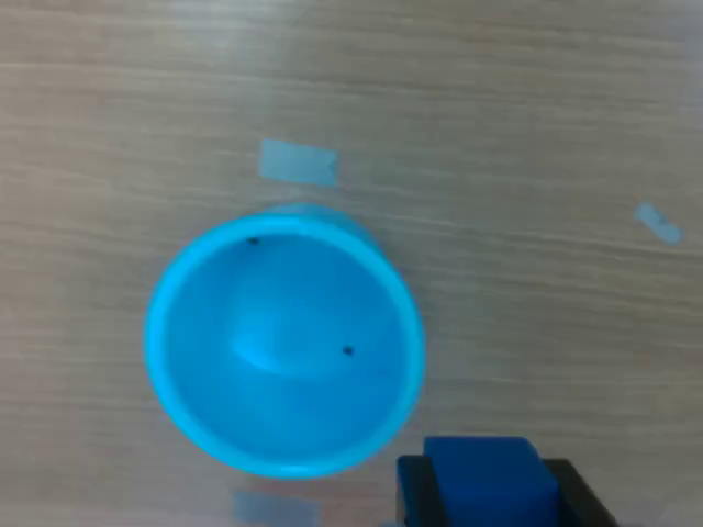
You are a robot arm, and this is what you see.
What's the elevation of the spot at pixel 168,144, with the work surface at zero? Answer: 0 inches
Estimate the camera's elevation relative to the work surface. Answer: 12 inches
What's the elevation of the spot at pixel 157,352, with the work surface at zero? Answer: 3 inches
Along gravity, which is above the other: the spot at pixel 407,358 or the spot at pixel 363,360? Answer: The spot at pixel 407,358
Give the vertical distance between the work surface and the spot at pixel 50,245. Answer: 0 inches
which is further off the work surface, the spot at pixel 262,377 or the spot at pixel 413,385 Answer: The spot at pixel 413,385
